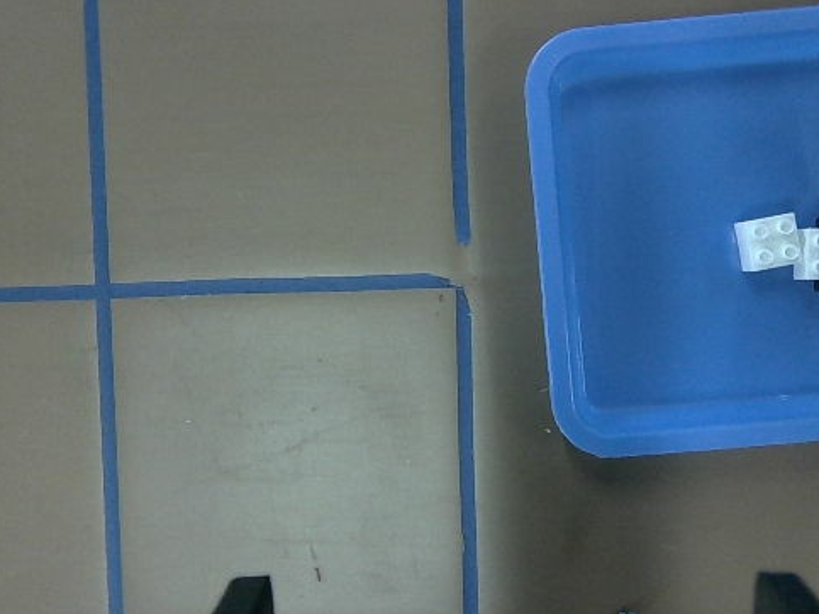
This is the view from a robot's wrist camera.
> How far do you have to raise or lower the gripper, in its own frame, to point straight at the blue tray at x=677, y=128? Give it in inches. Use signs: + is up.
5.2
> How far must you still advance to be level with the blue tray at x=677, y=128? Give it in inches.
14.4
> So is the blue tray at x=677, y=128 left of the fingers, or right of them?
right
